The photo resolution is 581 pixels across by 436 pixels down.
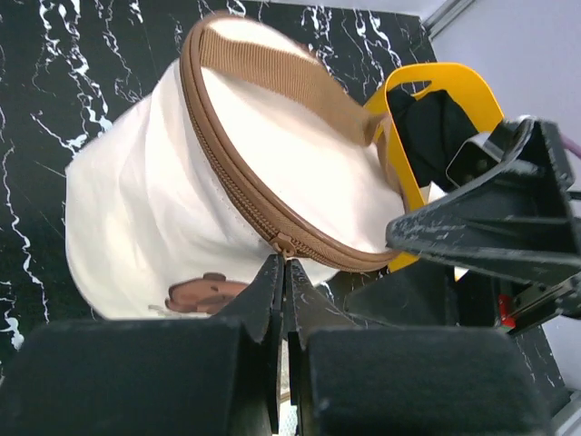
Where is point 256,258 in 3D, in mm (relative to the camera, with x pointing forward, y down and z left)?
(160, 17, 16)

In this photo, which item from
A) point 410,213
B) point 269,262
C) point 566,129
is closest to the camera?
point 269,262

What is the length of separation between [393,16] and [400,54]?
0.079 m

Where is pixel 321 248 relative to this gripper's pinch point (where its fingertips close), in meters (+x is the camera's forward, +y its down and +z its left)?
(-0.003, -0.008, -0.014)

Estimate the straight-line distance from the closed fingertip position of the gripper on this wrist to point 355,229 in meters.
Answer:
0.051

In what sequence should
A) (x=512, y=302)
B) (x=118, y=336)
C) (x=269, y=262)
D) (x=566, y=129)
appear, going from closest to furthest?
(x=118, y=336) → (x=269, y=262) → (x=512, y=302) → (x=566, y=129)

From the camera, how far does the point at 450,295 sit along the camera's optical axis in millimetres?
244

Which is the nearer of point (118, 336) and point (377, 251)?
point (118, 336)

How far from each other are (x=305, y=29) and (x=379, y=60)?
139 mm

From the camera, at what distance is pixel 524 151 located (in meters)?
0.201

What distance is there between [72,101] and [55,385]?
421 millimetres

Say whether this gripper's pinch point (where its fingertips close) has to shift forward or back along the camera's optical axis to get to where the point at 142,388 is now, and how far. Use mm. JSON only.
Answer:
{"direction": "back", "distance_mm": 116}

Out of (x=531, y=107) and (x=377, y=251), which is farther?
(x=531, y=107)

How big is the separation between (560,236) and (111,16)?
19.03 inches

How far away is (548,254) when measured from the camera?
149 mm

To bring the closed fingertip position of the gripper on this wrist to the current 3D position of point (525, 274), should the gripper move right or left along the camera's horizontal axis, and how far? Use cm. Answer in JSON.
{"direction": "right", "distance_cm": 10.7}

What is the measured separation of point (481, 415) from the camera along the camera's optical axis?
30mm

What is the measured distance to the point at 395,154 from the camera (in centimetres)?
39.4

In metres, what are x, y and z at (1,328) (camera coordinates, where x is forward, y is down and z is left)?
(0.299, 0.091, 0.248)

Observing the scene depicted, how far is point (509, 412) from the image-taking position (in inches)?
1.18

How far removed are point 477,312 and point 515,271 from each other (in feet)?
0.233

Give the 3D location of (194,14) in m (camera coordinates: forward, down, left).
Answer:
(0.457, -0.270, 0.127)

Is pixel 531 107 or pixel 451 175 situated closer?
pixel 451 175

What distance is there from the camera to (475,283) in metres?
0.228

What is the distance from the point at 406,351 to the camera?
3.4 cm

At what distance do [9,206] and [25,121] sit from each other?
88 mm

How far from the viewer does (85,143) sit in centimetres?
36.3
